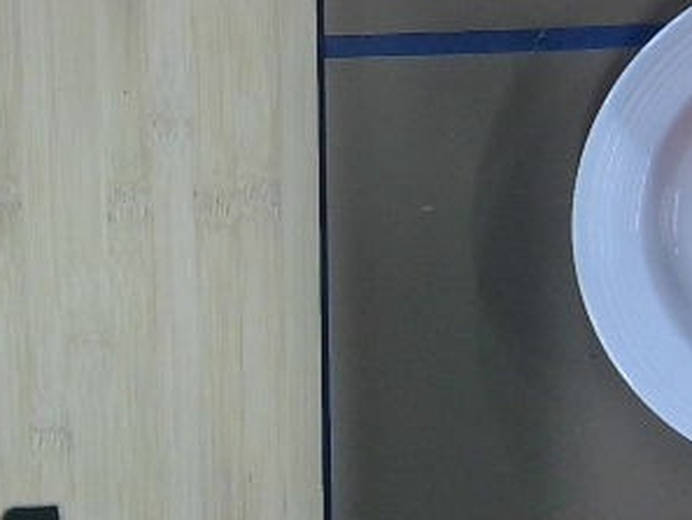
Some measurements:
From the viewpoint of this photo, point (x=343, y=197) is 490 mm away.
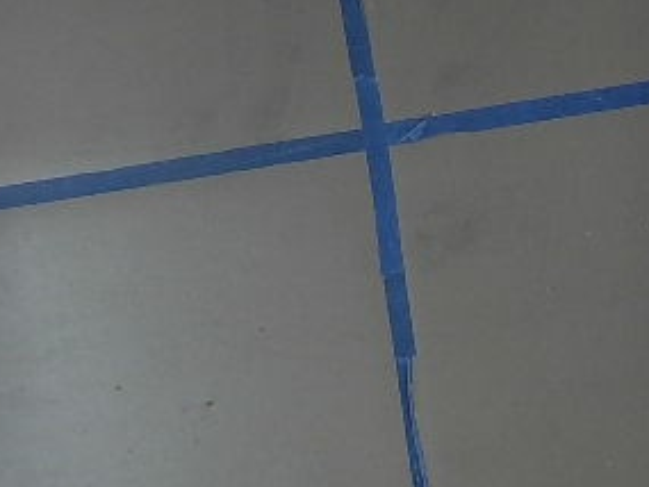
From the viewpoint of this photo, point (x=401, y=187) is 469 mm away.
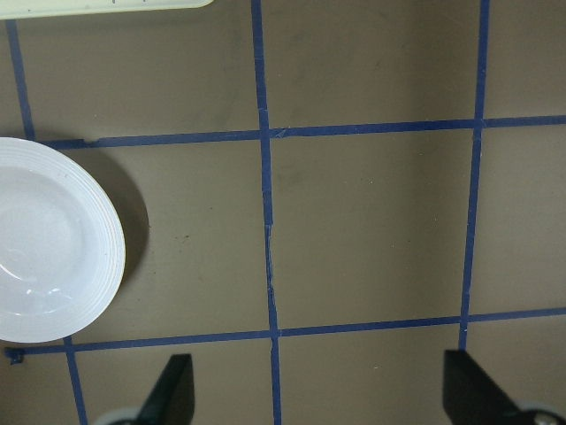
From the viewpoint of this photo, point (x=140, y=247) is 466 mm away.
